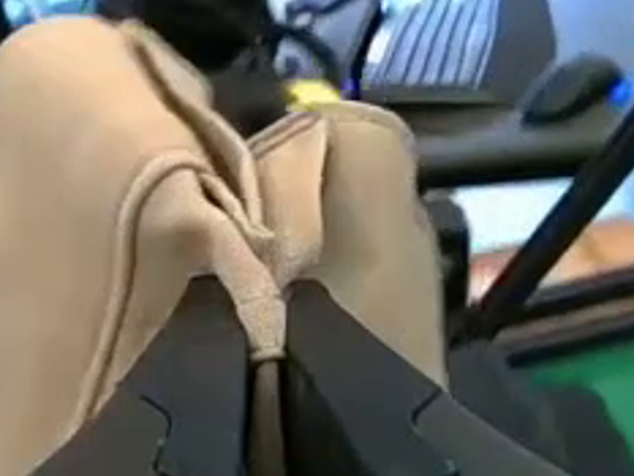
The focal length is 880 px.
Question: Tell which is farther away: pixel (423, 6) or pixel (317, 322).
[1] pixel (423, 6)
[2] pixel (317, 322)
Answer: [1] pixel (423, 6)

Question: Compute the depth of pixel (131, 276) in camera coordinates.
[1] 41.2 cm
[2] 21.9 cm
[3] 11.6 cm
[4] 77.6 cm
Answer: [3] 11.6 cm

Question: Depth of pixel (93, 194) from the viewer?
[1] 7.0 cm
[2] 11.9 cm
Answer: [2] 11.9 cm

Question: the camera and pixel (175, 153) less than 20 cm apart?
[1] No
[2] Yes
Answer: [2] Yes

Question: Let me check the distance from pixel (175, 153) to pixel (58, 167). (in cm)
Answer: 1.9 cm

Question: Distance, pixel (423, 6) to pixel (183, 199)?
[1] 125.0 cm
[2] 85.4 cm
Answer: [1] 125.0 cm

Question: camera to pixel (183, 199) distance pls
[1] 24.8 cm
[2] 36.9 cm
[3] 16.7 cm
[4] 11.2 cm
Answer: [4] 11.2 cm

